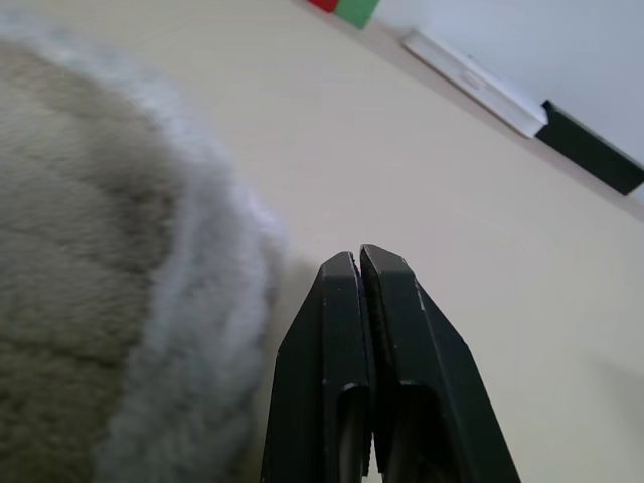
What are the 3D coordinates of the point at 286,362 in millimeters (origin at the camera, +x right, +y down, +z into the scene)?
(-5, 19, 62)

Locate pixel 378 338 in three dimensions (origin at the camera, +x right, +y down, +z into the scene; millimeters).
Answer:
(10, 16, 65)

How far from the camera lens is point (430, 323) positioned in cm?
6.6

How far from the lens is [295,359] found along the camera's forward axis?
0.062 metres

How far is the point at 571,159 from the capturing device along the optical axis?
54.5 centimetres

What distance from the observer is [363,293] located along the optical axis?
0.251ft

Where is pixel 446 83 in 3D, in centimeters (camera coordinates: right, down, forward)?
(15.5, -19.2, 48.2)

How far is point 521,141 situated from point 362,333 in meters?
0.509

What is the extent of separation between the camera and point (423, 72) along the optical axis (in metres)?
0.459

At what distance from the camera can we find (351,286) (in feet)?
0.240

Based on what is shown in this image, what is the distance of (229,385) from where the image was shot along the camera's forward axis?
0.235 ft

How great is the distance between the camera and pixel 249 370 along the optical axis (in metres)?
0.075

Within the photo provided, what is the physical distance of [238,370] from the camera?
0.074 metres

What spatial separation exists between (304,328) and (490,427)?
31 mm

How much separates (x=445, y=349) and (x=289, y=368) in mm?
25
